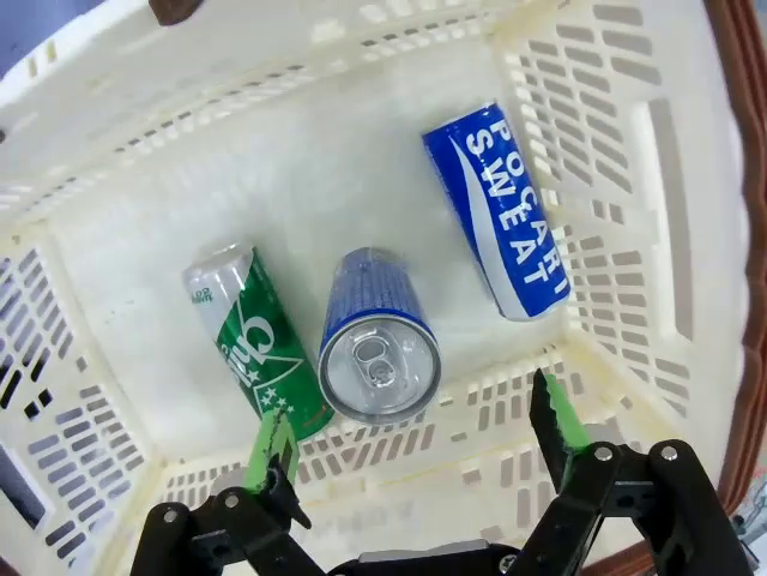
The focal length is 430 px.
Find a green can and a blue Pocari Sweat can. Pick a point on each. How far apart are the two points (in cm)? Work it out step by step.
Green can: at (259, 343), depth ≈ 25.9 cm
Blue Pocari Sweat can: at (502, 210), depth ≈ 23.9 cm
Gap across the image ≈ 16.4 cm
Depth gap = 25.9 − 23.9 = 2.0 cm
Total distance = √(gap across the image² + depth gap²) = √(16.4² + 2.0²) = 16.5 cm
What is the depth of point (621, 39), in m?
0.13
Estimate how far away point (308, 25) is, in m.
0.14
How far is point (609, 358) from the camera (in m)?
0.25
